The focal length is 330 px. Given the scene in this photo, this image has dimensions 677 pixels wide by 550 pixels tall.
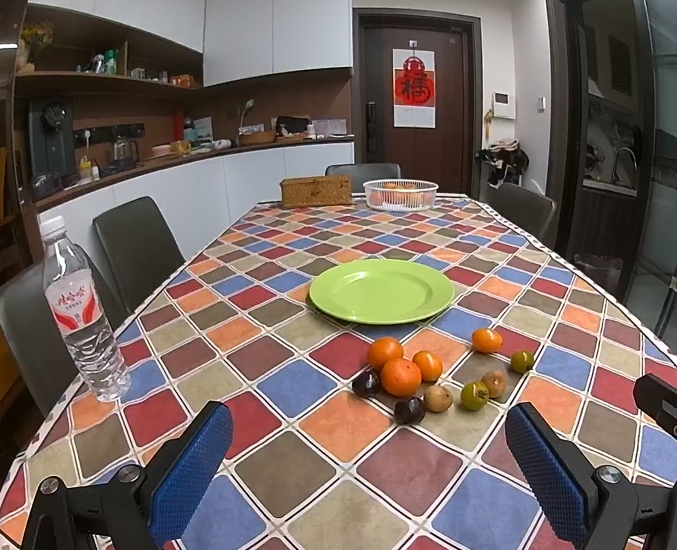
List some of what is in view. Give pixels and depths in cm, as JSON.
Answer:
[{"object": "checkered-cloth table", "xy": [319, 483], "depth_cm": 22.7}, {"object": "round green plastic plate", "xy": [381, 290], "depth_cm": 52.3}]

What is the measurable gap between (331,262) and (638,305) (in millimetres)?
1505

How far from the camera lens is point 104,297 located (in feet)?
2.559

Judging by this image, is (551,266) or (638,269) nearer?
(551,266)

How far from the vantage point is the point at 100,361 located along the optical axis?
29.6cm

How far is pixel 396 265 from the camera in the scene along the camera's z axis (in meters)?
0.585

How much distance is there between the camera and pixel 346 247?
29.14 inches

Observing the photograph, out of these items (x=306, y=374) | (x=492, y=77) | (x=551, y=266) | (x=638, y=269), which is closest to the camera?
(x=306, y=374)

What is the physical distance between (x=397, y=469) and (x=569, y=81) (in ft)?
7.582

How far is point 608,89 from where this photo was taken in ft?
5.354

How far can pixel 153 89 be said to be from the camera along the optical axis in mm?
1586

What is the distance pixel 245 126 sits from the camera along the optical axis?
224.1 cm

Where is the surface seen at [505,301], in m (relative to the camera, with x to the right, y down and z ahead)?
(0.264, 0.037, 0.479)

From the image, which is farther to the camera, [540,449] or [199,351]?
[199,351]

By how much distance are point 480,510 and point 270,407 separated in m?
0.220

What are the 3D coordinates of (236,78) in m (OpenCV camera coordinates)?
(-0.704, -1.327, 1.875)

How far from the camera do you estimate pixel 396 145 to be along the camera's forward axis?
248.2 cm

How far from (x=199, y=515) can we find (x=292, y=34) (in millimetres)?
2360
